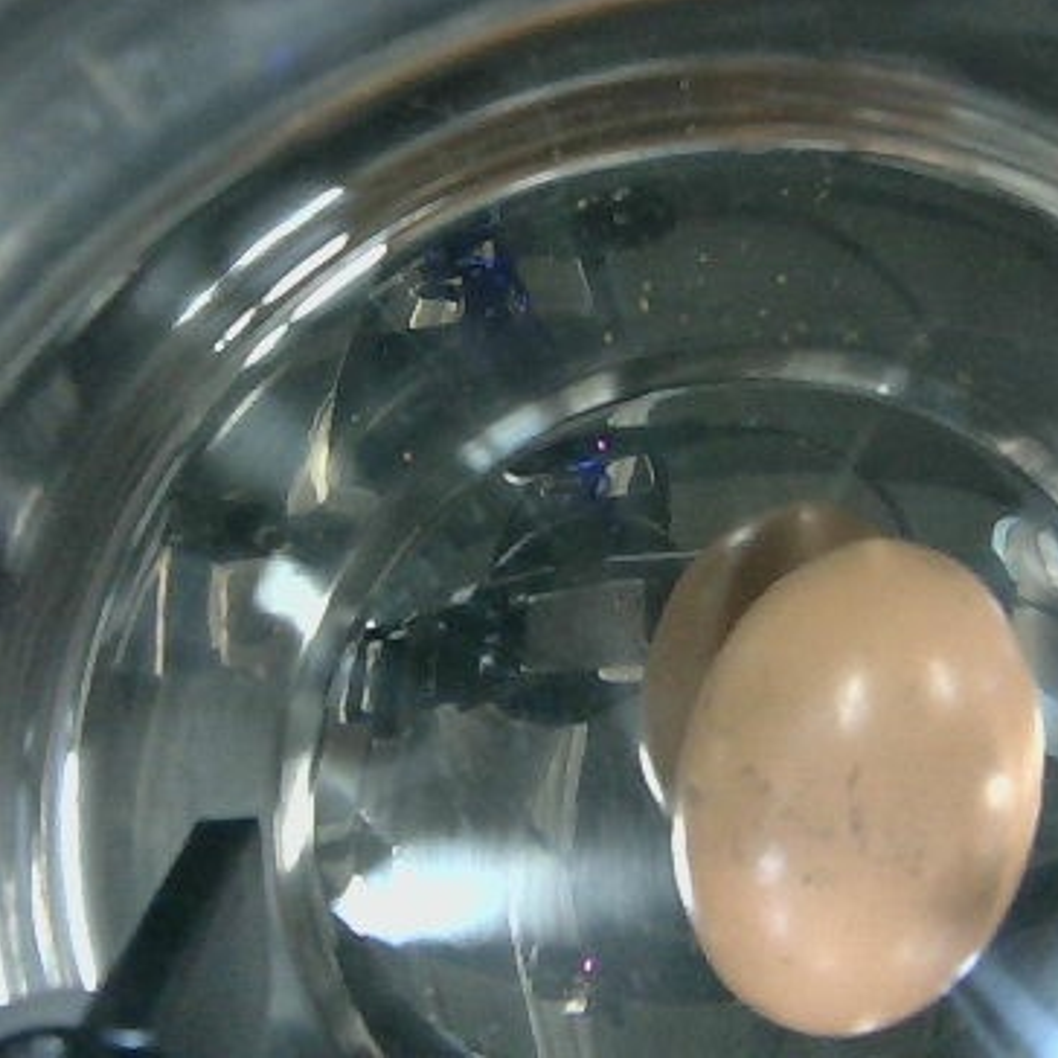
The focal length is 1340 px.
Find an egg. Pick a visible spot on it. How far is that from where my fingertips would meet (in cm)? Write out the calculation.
Where the fingertips would meet: pixel (666, 847), depth ≈ 16.0 cm
Egg: pixel (861, 765), depth ≈ 14.7 cm
Ahead = object depth − fingertip depth = 14.7 − 16.0 = -1.3 cm
Right of the fingertips ≈ 2.0 cm
Down from the fingertips ≈ -1.4 cm
Total distance = √(ahead² + right² + down²) = √((-1.3)² + 2.0² + (-1.4)²) = 2.8 cm
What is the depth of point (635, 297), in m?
0.184
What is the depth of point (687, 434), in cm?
19.2
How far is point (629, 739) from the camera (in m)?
0.191
